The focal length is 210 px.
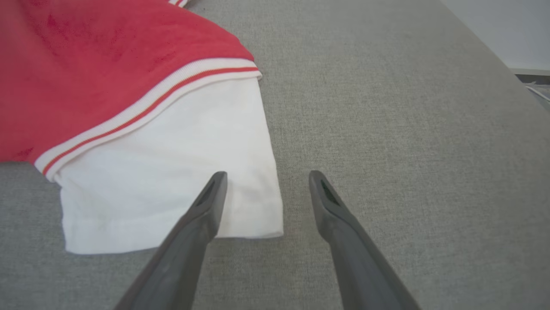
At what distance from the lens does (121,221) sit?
112mm

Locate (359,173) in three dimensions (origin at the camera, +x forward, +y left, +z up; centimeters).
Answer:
(13.3, -5.4, -1.2)

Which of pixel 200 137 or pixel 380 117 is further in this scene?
pixel 380 117

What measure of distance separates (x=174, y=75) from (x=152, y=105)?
2.3 centimetres

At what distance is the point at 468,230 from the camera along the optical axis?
11.8 centimetres

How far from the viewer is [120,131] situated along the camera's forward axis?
0.414 feet

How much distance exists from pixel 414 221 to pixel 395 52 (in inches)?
6.01

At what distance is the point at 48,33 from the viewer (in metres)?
0.163

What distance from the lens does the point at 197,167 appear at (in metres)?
0.123

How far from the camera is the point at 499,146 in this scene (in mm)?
145

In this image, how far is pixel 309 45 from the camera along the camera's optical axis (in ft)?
0.612

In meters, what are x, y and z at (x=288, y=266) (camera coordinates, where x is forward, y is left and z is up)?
(0.113, -0.008, -0.060)

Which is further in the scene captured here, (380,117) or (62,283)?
(380,117)

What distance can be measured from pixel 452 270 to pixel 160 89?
200 millimetres

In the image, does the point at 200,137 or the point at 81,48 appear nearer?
the point at 200,137

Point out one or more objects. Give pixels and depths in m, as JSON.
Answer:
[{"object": "white sleeve", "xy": [171, 172], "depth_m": 0.120}, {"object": "garment", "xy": [107, 64], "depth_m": 0.154}]

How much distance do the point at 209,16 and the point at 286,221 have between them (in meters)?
0.209

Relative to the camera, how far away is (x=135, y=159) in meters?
0.122
